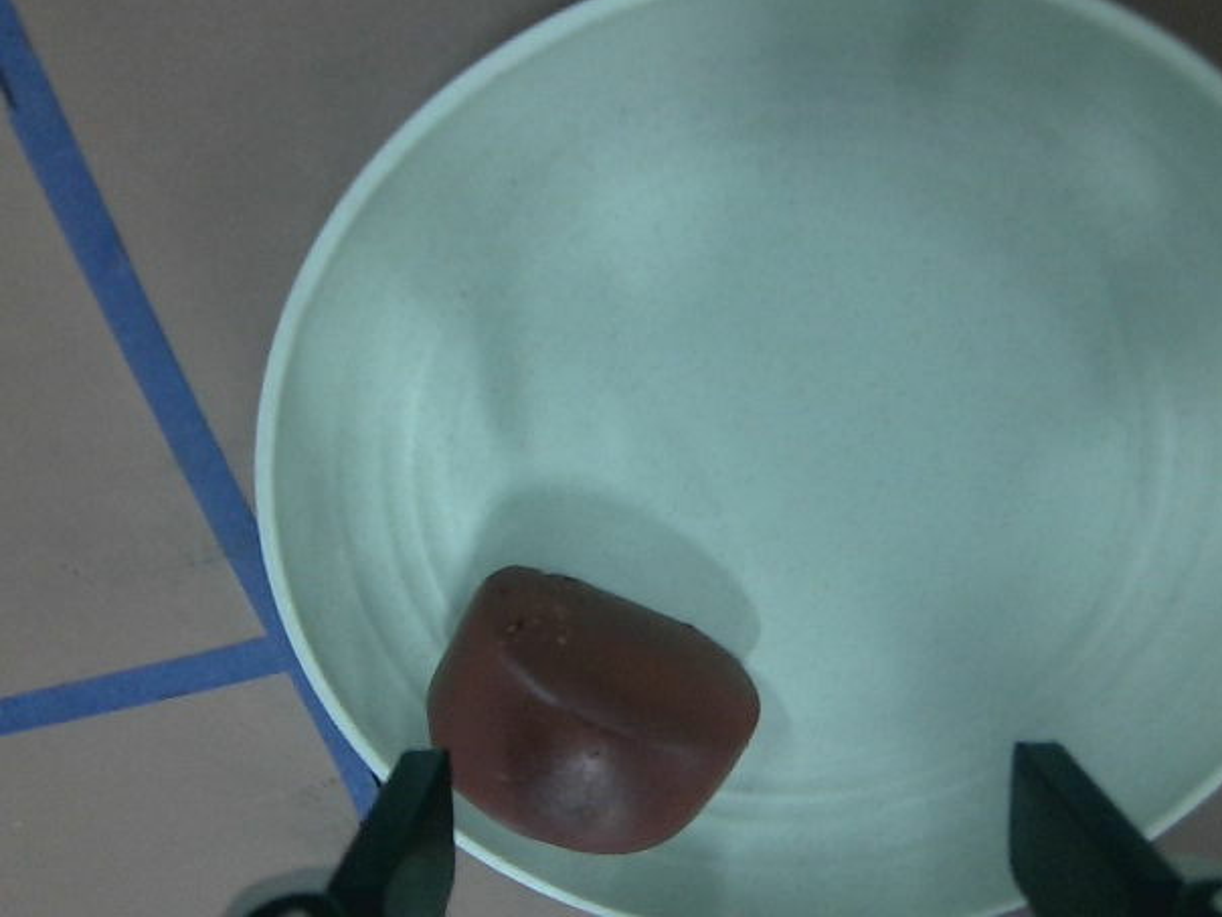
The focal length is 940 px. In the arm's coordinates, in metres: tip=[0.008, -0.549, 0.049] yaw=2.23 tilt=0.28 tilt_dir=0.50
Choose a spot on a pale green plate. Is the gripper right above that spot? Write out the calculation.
Pale green plate: pixel (824, 304)
Where the gripper would land: (721, 671)
Offset right in the picture ≈ 0.019 m
Offset up in the picture ≈ 0.070 m
Picture right, in the arm's axes = (cos(yaw), sin(yaw)) = (cos(2.23), sin(2.23)) = (-0.612, 0.790)
Picture up, in the arm's axes = (-sin(yaw), cos(yaw)) = (-0.790, -0.612)
Move = offset right × picture right + offset up × picture up = 0.019 × (-0.612, 0.790) + 0.070 × (-0.790, -0.612) = (-0.067, -0.028) m
New position = tip + move = (0.008, -0.549) + (-0.067, -0.028) = (-0.059, -0.577) m
Length of the move = √((-0.067)² + (-0.028)²) = 0.073 m
Lined up (within 0.02 m)? 0.073 ≥ 0.02, so no
